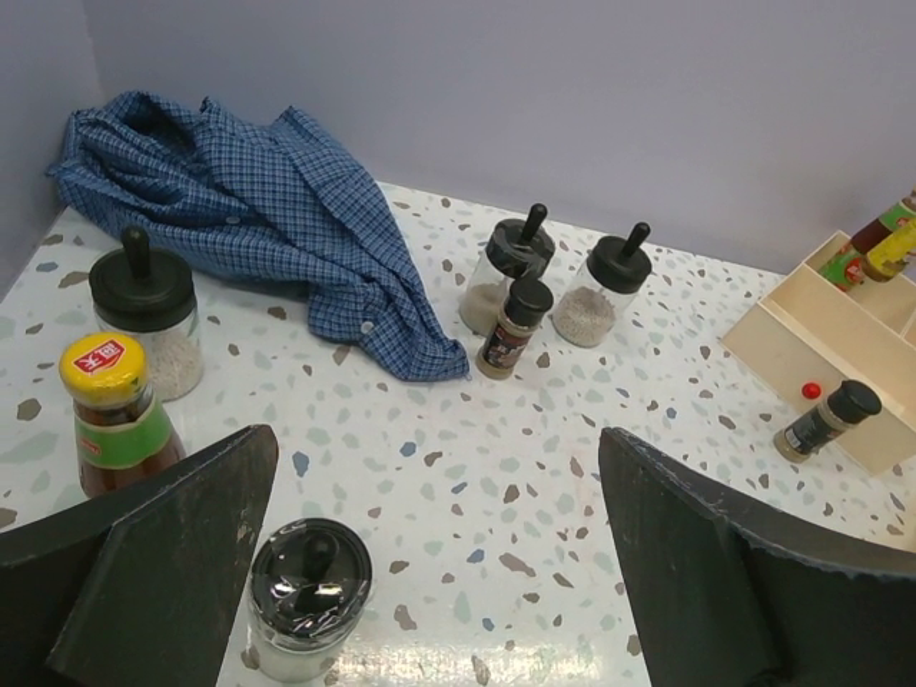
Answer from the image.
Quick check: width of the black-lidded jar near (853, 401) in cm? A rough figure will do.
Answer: 4 cm
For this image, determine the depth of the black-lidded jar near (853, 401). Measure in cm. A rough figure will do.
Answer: 53 cm
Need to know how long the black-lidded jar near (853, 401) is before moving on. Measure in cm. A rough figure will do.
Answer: 11 cm
